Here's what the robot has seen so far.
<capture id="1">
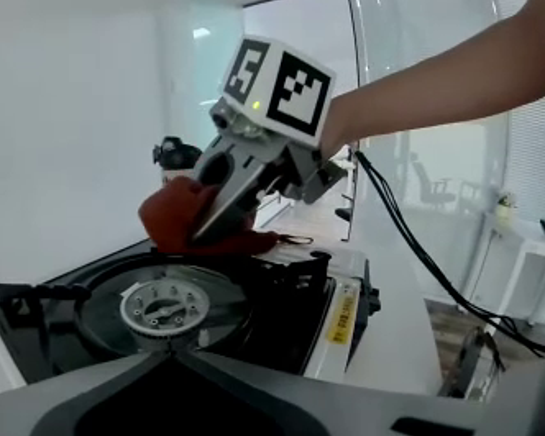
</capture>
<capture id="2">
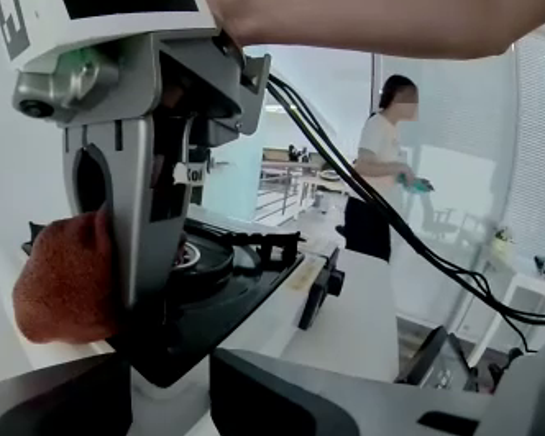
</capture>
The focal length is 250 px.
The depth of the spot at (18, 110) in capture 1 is 494 mm.
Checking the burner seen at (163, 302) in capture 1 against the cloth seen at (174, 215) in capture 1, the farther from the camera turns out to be the cloth.
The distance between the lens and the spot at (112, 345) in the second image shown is 104 mm.
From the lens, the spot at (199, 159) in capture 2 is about 533 mm away.
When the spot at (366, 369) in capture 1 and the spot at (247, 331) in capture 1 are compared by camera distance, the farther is the spot at (366, 369) in capture 1.
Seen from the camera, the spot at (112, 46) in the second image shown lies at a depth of 84 mm.
